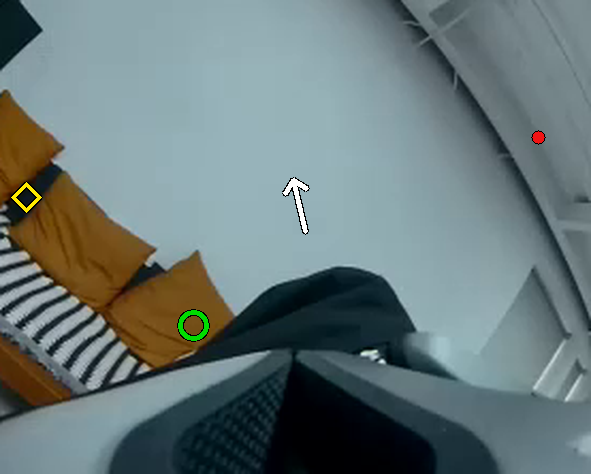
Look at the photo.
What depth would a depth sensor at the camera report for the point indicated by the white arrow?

approx. 172 cm

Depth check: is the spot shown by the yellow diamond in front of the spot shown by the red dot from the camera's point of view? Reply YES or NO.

YES

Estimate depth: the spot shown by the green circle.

approx. 144 cm

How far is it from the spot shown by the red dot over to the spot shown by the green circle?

approx. 257 cm

